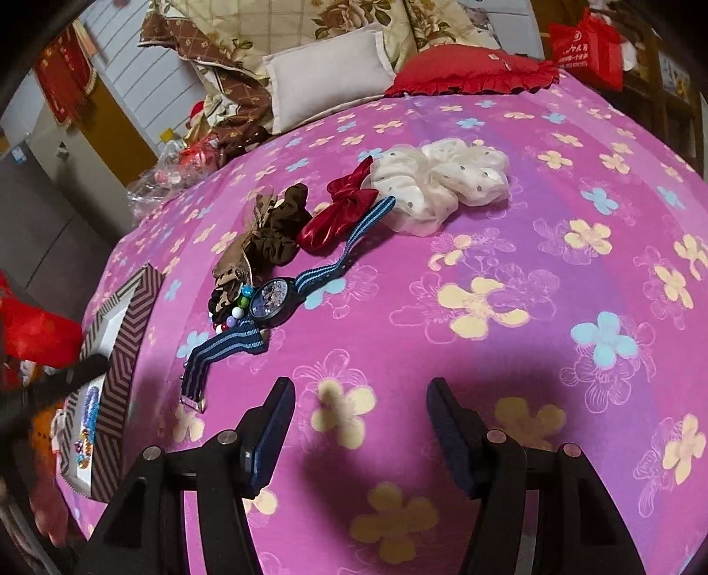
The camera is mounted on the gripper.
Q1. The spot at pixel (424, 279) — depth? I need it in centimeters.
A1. 16.7 cm

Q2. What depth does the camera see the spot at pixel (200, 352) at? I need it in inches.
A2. 7.3 in

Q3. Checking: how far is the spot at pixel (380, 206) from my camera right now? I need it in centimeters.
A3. 18.5 cm

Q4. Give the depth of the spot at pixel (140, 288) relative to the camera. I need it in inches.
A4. 11.3 in

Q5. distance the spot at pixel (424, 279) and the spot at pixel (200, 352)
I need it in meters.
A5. 0.173 m

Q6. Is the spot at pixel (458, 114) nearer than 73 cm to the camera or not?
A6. yep

